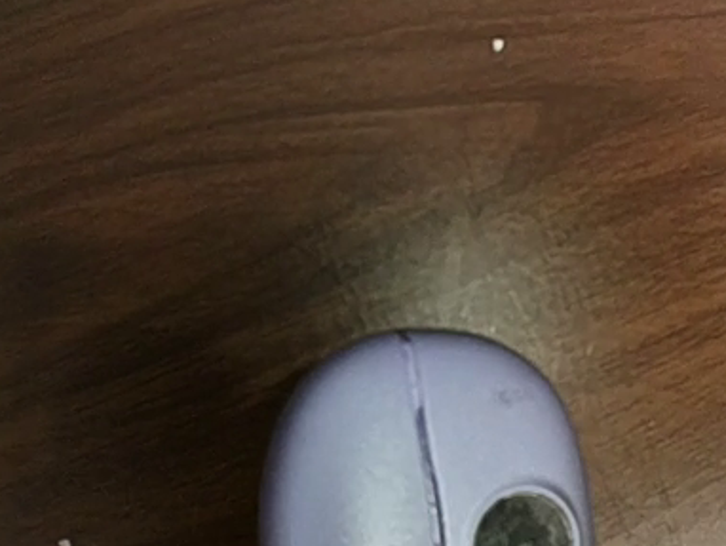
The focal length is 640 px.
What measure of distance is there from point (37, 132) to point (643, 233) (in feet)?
0.453

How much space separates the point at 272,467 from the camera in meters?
0.083

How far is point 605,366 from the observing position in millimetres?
128

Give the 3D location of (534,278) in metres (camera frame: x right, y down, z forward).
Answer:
(0.036, 0.001, 0.130)

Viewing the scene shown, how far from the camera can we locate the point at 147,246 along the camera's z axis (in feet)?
0.415

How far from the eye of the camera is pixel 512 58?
0.457 ft

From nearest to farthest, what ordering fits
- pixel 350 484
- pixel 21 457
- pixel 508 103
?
pixel 350 484 < pixel 21 457 < pixel 508 103

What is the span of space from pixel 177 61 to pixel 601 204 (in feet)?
0.327

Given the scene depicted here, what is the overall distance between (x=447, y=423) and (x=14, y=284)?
9.8cm

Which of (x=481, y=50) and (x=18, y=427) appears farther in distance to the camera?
(x=481, y=50)

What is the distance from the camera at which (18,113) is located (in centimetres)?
13.0

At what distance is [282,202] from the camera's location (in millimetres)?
130

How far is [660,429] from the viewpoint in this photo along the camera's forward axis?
0.414ft

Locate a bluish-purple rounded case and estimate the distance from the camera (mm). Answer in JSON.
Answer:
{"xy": [422, 535], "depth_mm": 70}

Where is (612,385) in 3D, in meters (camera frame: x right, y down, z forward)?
(0.053, 0.024, 0.127)

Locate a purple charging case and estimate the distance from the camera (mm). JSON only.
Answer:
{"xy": [375, 526], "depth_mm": 71}

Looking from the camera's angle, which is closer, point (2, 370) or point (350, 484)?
point (350, 484)

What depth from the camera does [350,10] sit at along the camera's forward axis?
13.9 centimetres

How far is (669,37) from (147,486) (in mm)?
162
